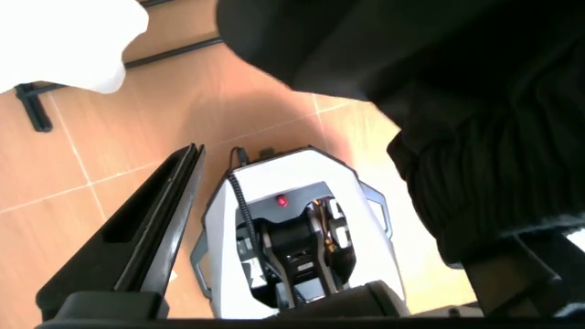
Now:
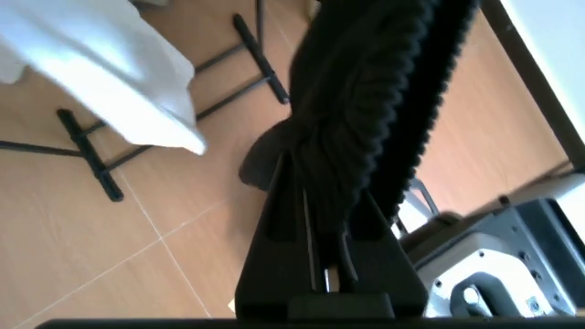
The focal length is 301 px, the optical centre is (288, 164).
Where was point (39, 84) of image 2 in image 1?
out of view
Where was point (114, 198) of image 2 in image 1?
[39, 128]
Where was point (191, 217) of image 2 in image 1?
[129, 168]
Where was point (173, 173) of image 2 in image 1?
[116, 114]
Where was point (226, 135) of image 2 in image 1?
[186, 86]
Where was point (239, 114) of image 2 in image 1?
[207, 66]
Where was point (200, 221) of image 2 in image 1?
[138, 175]
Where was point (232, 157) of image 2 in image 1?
[189, 113]
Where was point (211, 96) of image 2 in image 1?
[178, 35]
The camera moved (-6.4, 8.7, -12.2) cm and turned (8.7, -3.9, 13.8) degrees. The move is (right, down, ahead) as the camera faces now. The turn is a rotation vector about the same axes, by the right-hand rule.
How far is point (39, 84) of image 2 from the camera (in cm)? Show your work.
In image 1: out of view, so can't triangulate
Estimated depth ≈ 112.5 cm
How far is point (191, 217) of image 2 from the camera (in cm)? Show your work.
In image 1: (129, 168)
Lens distortion: small
Without the rotation = (129, 168) rotated by (-8.7, 3.9, -13.8) degrees = (162, 248)
Shift in y = 248 − 217 = 31 px
Pixels from centre = 248 − 164 = 84 px
Depth = (focal length × move down − pixels from centre × move ahead) / shift = (301 × 8.7 − 84 × (-12.2)) / 31 = (2618.7 − (-1024.8)) / 31 = 3643.5 / 31 = 117.5 cm
